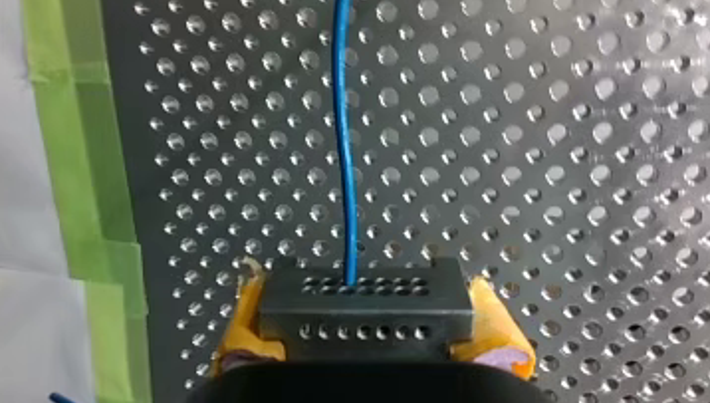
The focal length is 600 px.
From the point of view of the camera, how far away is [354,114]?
0.997 feet

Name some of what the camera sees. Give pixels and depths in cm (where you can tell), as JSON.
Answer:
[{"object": "blue cable", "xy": [346, 122]}, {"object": "perforated tabletop", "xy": [576, 163], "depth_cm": 28.4}, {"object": "dark connector", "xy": [365, 298], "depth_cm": 11.6}]

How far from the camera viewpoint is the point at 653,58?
267mm

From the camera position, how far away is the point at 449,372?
0.272 ft

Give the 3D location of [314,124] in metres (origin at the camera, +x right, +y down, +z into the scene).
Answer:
(-0.021, -0.040, 0.309)

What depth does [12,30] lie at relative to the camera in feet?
1.112

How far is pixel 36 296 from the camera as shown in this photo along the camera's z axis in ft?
1.253

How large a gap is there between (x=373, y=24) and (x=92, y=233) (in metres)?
0.207

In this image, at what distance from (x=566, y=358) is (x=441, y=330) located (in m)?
0.223

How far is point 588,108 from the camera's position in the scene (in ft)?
0.919

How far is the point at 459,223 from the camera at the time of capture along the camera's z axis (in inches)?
11.98

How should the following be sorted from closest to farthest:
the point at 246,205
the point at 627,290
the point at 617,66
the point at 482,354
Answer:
the point at 482,354 < the point at 617,66 < the point at 627,290 < the point at 246,205

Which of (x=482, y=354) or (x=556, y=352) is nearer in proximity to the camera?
(x=482, y=354)

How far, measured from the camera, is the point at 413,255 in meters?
0.314

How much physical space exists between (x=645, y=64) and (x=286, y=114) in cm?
17.1

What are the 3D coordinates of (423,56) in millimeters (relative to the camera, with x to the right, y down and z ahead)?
(33, -70, 290)

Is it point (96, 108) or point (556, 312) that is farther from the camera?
point (96, 108)
